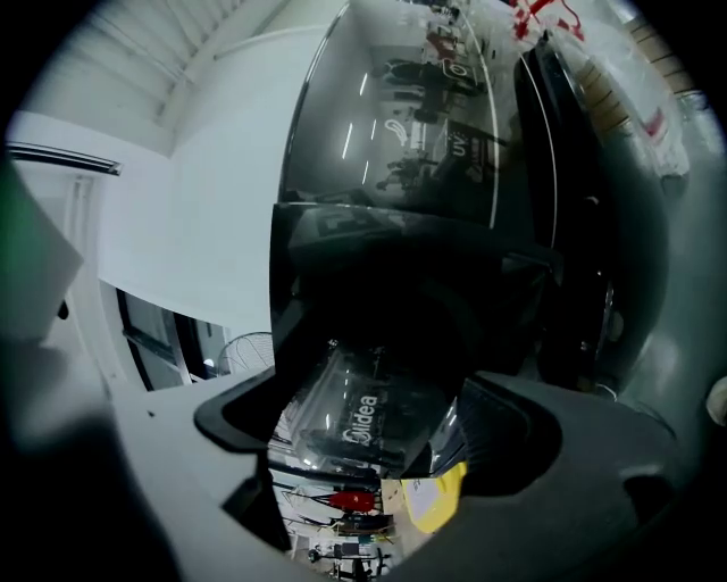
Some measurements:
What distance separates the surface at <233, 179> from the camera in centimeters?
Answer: It's 71.8 centimetres away.
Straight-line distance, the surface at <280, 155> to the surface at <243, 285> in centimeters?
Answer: roughly 73.8 centimetres
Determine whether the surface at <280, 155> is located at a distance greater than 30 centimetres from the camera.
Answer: yes
